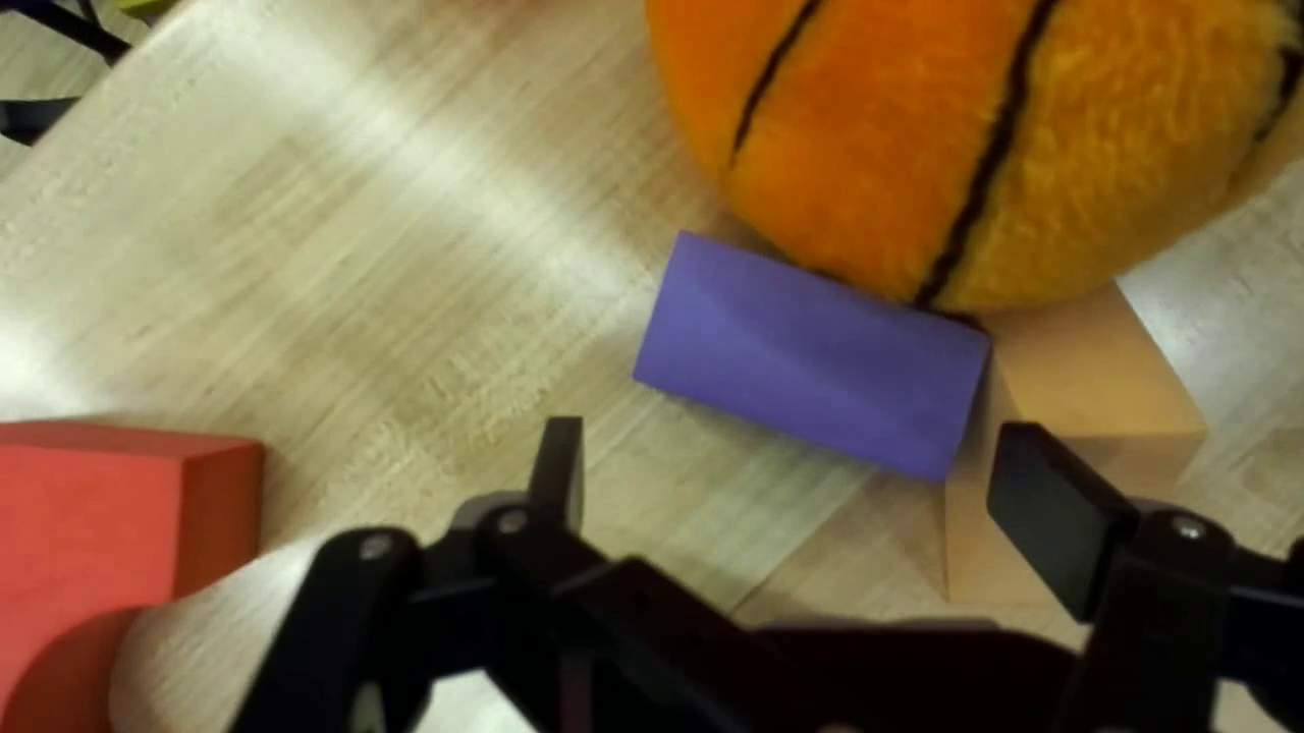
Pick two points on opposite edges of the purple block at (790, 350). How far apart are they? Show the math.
True span ~ 7.4 cm
Edges: (654, 306), (971, 410)
Span in pixels = sqrt((971 - 654)**2 + (410 - 306)**2) = 334 px
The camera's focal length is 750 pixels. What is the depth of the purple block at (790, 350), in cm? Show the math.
Depth = focal length * true span / span in pixels = 750 * 7.4 / 334 = 16.6 cm
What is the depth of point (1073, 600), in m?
0.13
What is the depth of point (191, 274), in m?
0.22
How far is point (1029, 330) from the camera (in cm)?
16.6
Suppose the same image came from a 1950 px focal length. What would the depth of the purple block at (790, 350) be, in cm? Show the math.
Depth = focal length * true span / span in pixels = 1950 * 7.4 / 334 = 43.2 cm
